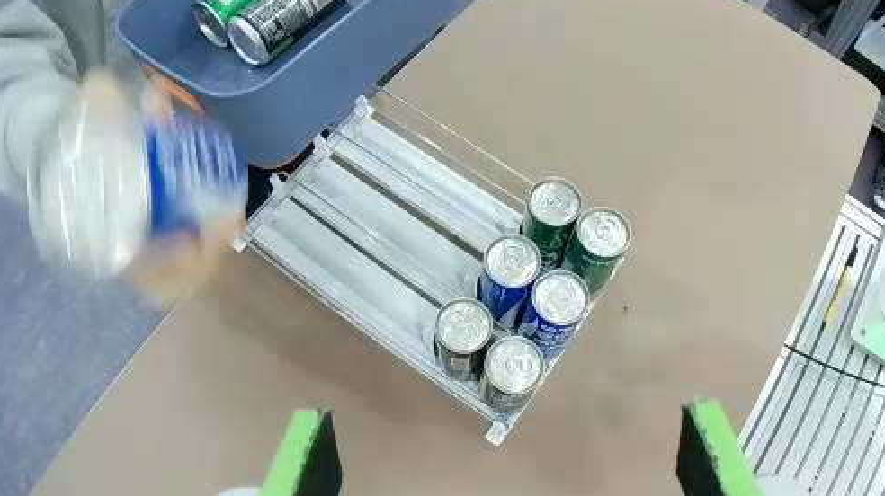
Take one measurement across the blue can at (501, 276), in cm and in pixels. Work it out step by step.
True size ≈ 4.5 cm
Endpoints: (483, 268), (529, 288)
Size in pixels = √((529 − 483)² + (288 − 268)²) = 50 px
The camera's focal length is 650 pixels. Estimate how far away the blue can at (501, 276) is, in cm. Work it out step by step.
Depth = focal length × true size ÷ size in pixels = 650 × 4.5 ÷ 50 = 58.5 cm
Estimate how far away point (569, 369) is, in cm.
68.2
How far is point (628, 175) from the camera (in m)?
0.798
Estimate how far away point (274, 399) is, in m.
0.633
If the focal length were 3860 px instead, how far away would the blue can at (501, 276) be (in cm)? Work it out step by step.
Depth = focal length × true size ÷ size in pixels = 3860 × 4.5 ÷ 50 = 347.4 cm
